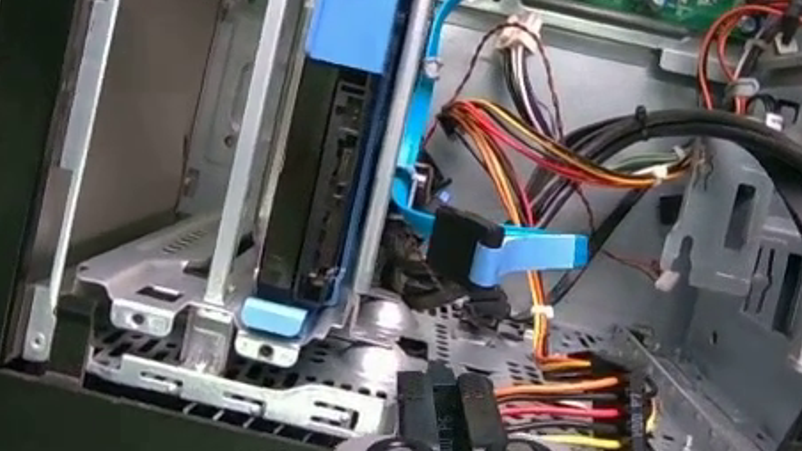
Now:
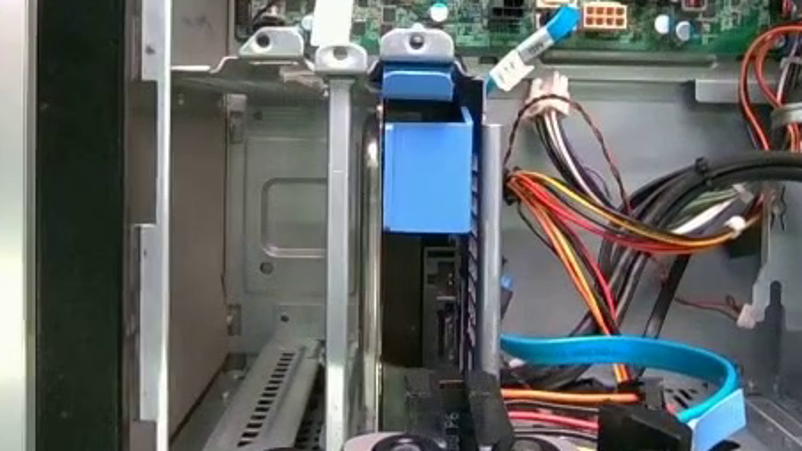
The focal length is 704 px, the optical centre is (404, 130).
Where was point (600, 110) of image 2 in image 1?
[568, 60]
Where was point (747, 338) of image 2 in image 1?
[664, 303]
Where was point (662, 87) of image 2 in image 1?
[631, 49]
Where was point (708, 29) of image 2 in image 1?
[685, 1]
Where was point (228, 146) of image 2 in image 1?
[218, 21]
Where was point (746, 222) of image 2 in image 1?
[669, 174]
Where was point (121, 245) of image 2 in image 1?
[72, 11]
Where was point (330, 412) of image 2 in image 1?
[228, 209]
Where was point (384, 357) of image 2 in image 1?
[283, 172]
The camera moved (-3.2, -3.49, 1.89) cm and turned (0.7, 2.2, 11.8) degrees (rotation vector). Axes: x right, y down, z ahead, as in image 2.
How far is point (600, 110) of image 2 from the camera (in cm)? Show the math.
Same point in image 1: (568, 60)
Lens distortion: small
Corrected for the turn = (568, 60) rotated by (-0.7, -2.2, -11.8) degrees = (523, 40)
Shift in x = 523 - 600 = -77 px
Pixels from centre = 523 - 404 = 119 px
Depth = (focal length * move right - pixels from centre * move ahead) / shift = (704 * (-3.2) - 119 * 1.89) / (-77) = (-2252.8 - 224.91) / (-77) = -2477.71 / (-77) = 32.2 cm
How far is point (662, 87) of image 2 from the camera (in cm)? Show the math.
Same point in image 1: (631, 49)
Lens distortion: small
Corrected for the turn = (631, 49) rotated by (-0.7, -2.2, -11.8) degrees = (581, 17)
Shift in x = 581 - 662 = -81 px
Pixels from centre = 581 - 404 = 177 px
Depth = (focal length * move right - pixels from centre * move ahead) / shift = (704 * (-3.2) - 177 * 1.89) / (-81) = (-2252.8 - 334.53) / (-81) = -2587.33 / (-81) = 31.9 cm
